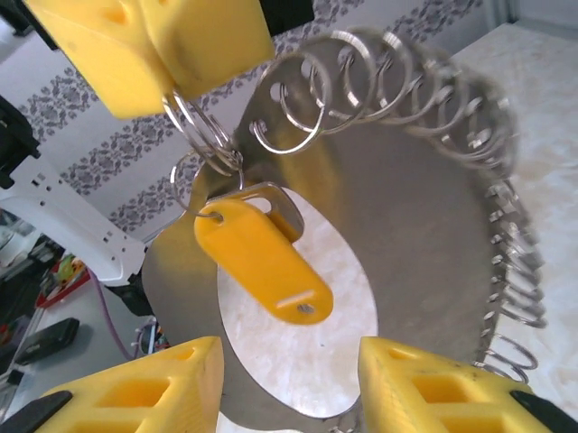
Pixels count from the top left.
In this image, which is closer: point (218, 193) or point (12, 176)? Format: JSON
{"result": "point (218, 193)"}
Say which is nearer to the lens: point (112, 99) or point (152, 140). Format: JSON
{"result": "point (112, 99)"}
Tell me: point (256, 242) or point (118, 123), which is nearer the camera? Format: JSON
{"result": "point (256, 242)"}
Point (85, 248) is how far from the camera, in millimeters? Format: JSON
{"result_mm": 445}
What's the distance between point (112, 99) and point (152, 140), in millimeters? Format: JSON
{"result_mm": 705}
